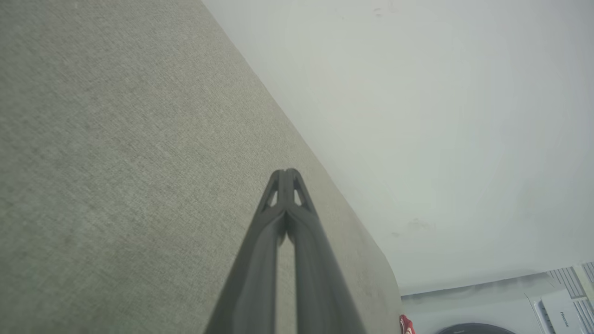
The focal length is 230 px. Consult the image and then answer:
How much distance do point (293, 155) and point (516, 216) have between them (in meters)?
0.938

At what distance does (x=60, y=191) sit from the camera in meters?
0.122

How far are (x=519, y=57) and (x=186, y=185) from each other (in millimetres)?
776

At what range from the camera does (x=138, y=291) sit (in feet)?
0.454

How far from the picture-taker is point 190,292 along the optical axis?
16.3cm

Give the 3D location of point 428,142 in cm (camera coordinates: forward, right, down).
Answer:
(68.0, 39.7, -4.8)

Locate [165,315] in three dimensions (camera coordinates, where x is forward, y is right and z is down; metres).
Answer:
(0.146, -0.087, 0.105)

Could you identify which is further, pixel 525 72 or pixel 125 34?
pixel 525 72

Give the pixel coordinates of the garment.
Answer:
[405,323]

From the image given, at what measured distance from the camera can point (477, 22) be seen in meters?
0.505

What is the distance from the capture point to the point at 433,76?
0.579 meters

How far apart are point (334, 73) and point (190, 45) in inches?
15.82

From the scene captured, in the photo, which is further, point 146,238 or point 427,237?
point 427,237

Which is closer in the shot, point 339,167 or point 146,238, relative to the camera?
point 146,238

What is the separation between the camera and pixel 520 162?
68.6 cm

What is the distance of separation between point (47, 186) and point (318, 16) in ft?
1.880

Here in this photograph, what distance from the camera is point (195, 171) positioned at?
0.204m

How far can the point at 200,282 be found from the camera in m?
0.171
